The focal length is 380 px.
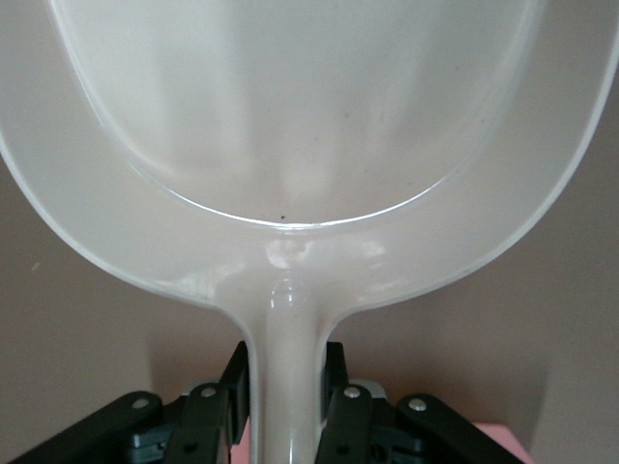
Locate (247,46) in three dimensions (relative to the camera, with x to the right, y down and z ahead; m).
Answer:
(-0.028, -0.082, 0.161)

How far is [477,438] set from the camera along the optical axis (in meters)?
0.095

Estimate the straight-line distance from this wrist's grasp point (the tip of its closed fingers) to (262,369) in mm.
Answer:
32

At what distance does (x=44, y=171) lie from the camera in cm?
13.8

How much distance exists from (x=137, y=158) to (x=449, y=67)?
0.146m

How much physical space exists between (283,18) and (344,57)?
30 mm

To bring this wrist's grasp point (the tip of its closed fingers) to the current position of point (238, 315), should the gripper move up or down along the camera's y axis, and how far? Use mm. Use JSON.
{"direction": "up", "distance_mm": 32}

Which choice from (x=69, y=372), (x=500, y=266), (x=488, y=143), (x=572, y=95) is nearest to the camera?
(x=572, y=95)

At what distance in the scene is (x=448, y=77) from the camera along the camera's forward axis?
16.1 centimetres

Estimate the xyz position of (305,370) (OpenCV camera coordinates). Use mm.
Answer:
(-3, 49, 136)

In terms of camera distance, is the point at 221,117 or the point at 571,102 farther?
the point at 221,117

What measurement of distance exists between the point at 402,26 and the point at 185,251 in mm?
132

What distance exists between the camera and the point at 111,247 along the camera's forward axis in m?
0.140

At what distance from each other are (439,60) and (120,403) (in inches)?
6.88

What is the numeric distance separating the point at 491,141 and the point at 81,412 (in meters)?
0.385

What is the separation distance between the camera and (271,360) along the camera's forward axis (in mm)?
138

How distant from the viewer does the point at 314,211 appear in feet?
0.585

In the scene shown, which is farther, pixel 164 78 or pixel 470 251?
pixel 164 78

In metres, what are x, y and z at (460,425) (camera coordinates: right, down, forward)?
(0.040, 0.051, 0.100)

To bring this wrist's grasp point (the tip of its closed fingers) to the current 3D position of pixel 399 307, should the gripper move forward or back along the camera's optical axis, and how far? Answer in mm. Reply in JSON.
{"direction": "forward", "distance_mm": 130}

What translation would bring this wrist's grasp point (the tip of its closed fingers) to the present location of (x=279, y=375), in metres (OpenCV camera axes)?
(-0.002, -0.012, -0.029)

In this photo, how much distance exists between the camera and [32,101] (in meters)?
0.143

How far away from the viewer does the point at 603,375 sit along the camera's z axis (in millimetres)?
304

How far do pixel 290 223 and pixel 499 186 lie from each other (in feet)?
0.300

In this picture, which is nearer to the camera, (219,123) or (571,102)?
(571,102)

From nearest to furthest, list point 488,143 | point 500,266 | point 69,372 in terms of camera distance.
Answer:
1. point 488,143
2. point 500,266
3. point 69,372

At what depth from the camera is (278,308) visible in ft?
0.484
